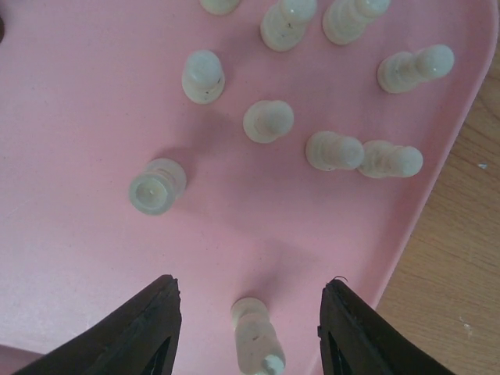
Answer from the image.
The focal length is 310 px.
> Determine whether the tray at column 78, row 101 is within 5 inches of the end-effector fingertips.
Yep.
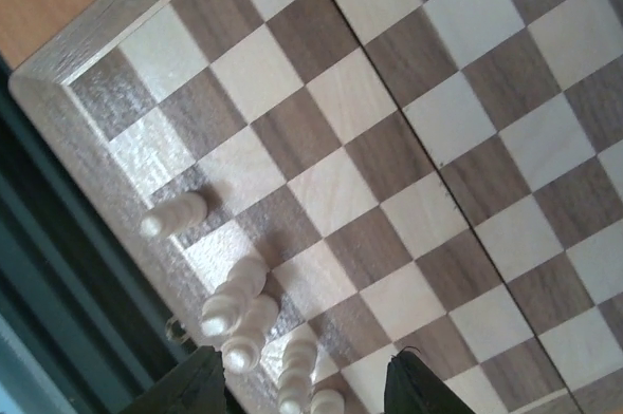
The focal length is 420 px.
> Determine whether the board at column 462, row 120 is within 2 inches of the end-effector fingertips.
Nope.
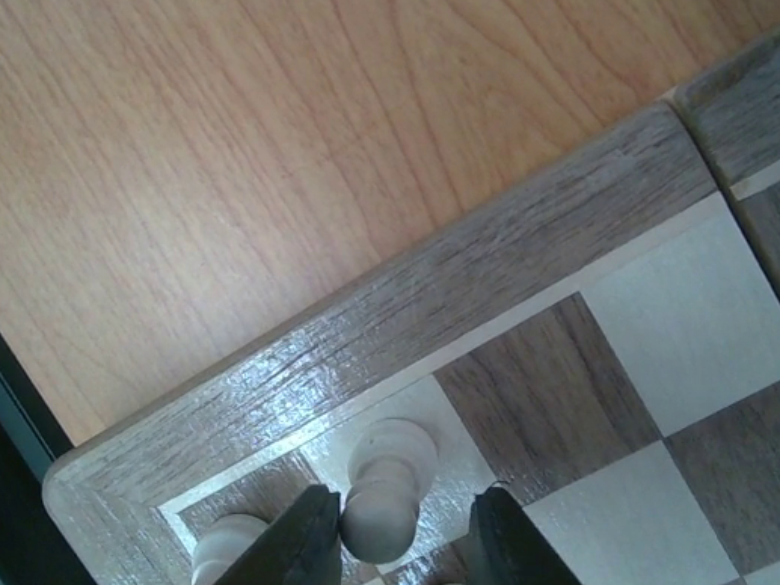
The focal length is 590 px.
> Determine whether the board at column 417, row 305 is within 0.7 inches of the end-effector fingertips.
Nope.
